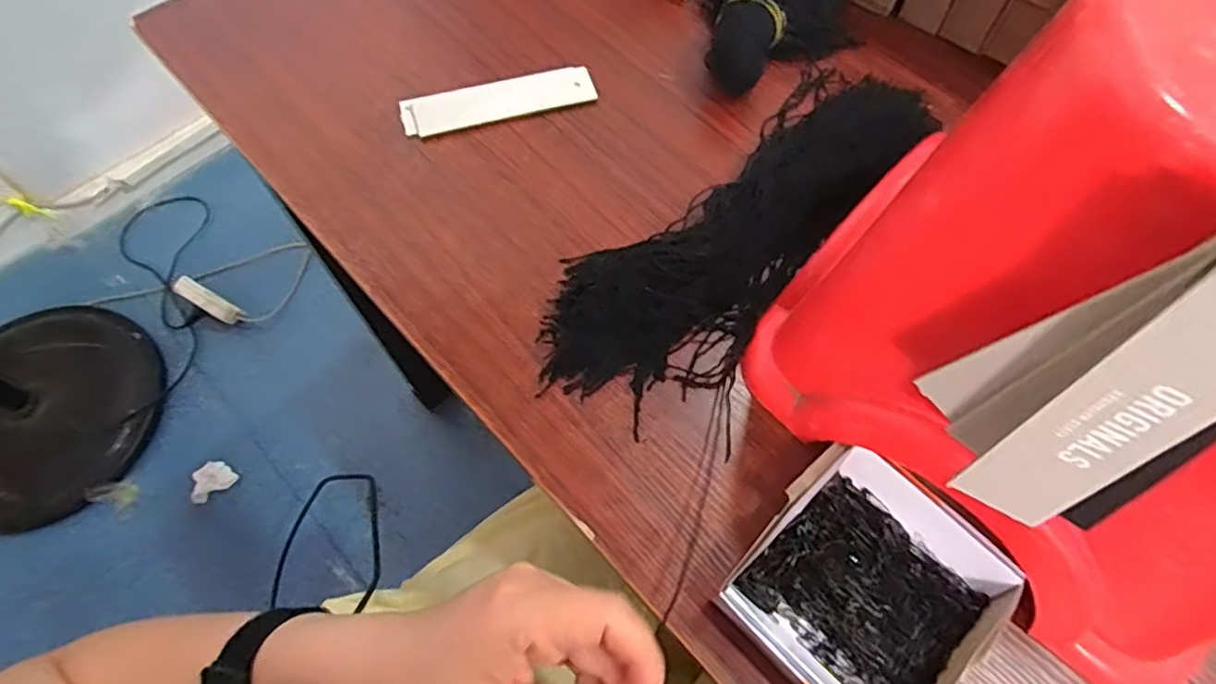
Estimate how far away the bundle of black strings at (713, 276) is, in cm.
40.8
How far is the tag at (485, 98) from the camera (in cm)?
46.5
